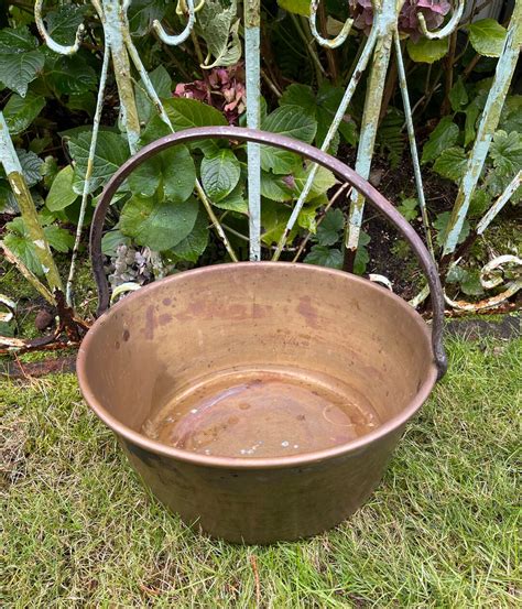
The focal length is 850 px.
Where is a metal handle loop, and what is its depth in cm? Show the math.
Pixel: (289, 147)
Opposite edges: (117, 173), (424, 246)
Size in the image = sqrt((424 - 117)^2 + (246 - 173)^2) = 316 px
Actual size: about 29.0 cm
Distance from the camera = focal length * actual size / size in the image = 850 * 29.0 / 316 = 78.0 cm
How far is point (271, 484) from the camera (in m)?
0.722
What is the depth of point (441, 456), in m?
0.914
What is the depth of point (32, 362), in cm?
104.5
